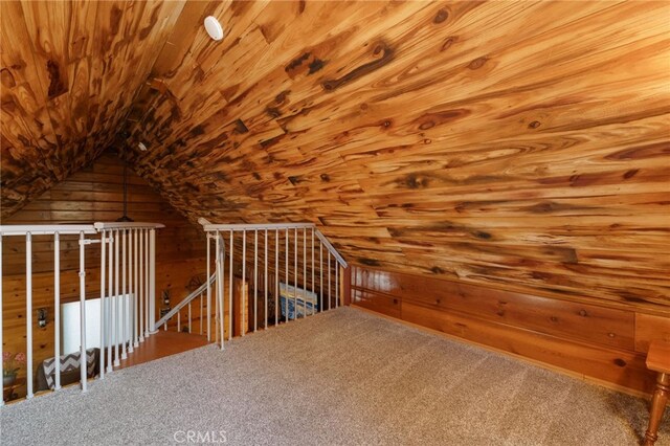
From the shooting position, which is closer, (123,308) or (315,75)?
(315,75)

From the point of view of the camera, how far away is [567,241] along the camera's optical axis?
1609mm

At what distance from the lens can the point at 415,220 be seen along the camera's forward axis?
2125mm

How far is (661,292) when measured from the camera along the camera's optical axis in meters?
1.56

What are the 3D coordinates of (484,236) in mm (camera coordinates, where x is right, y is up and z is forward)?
(948, -83, 1903)

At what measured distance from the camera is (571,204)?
1423 millimetres

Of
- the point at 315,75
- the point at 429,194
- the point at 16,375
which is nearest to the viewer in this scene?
the point at 315,75

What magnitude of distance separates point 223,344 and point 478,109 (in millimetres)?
2222

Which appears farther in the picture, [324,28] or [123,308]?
[123,308]

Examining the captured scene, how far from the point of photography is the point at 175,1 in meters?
1.44

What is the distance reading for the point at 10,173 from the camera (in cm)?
269

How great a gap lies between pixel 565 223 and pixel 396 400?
4.22 feet

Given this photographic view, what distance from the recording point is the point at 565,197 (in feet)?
4.63

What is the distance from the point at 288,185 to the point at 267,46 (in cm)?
128

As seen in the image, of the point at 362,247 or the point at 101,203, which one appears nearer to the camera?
the point at 362,247

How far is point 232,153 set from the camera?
2.68m

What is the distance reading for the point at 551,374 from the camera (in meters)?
1.96

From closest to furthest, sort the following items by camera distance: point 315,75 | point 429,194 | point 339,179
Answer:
1. point 315,75
2. point 429,194
3. point 339,179

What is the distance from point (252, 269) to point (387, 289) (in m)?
3.18

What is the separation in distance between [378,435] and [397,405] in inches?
10.0

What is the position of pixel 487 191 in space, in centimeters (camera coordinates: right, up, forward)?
(82, 17, 161)

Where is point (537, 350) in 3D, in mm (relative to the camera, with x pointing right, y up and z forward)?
(1397, -877, 2064)

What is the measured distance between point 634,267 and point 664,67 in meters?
1.05
